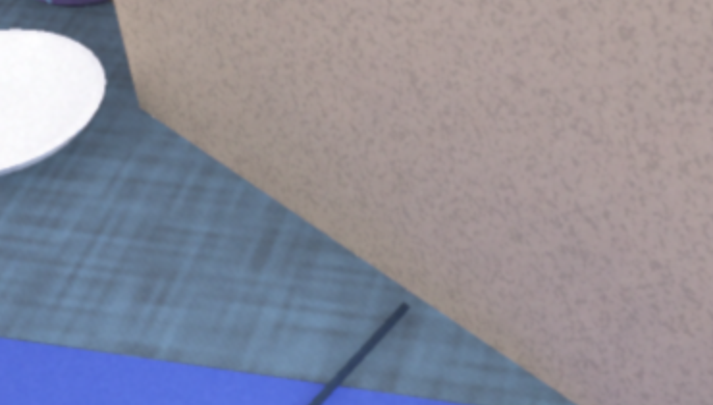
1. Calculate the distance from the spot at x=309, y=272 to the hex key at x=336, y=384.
5.5cm
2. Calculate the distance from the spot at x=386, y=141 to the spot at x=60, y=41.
19.8cm
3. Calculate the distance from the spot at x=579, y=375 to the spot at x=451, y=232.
6.1cm
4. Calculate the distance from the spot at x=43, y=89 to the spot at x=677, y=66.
32.3cm
